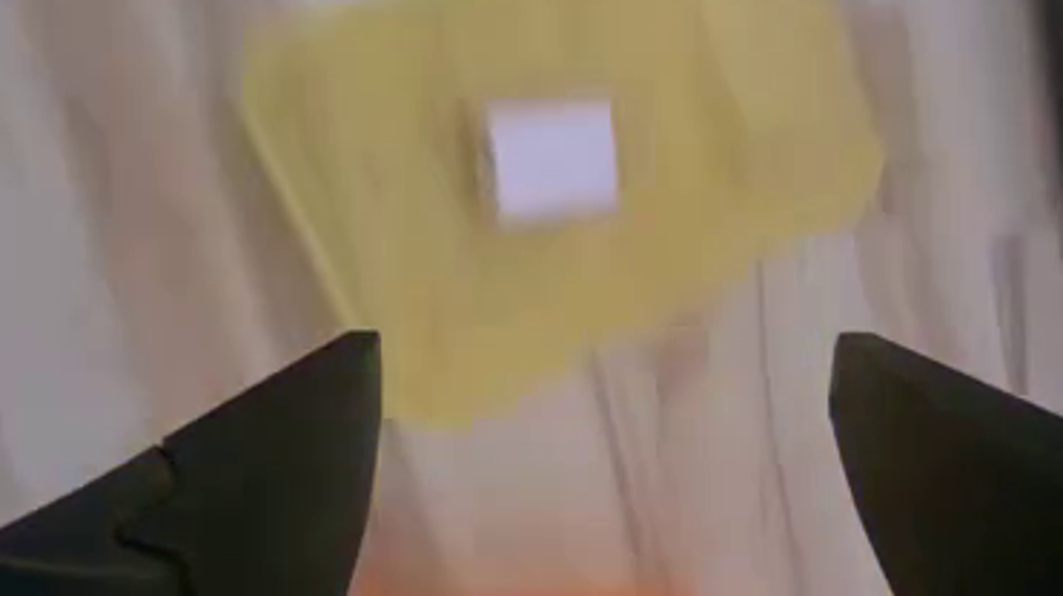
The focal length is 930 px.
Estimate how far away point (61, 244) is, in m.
0.293
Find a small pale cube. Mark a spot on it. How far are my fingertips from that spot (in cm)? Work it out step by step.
Where the fingertips would meet: pixel (612, 365), depth ~ 10.9 cm
Small pale cube: pixel (554, 170), depth ~ 31.7 cm
Ahead = object depth - fingertip depth = 31.7 - 10.9 = 20.8 cm
Right of the fingertips ~ 0.0 cm
Down from the fingertips ~ -3.1 cm
Distance = sqrt(ahead**2 + right**2 + down**2) = sqrt(20.8**2 + 0.0**2 + (-3.1)**2) = 21.0 cm
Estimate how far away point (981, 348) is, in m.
0.415
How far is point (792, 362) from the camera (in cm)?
38.3
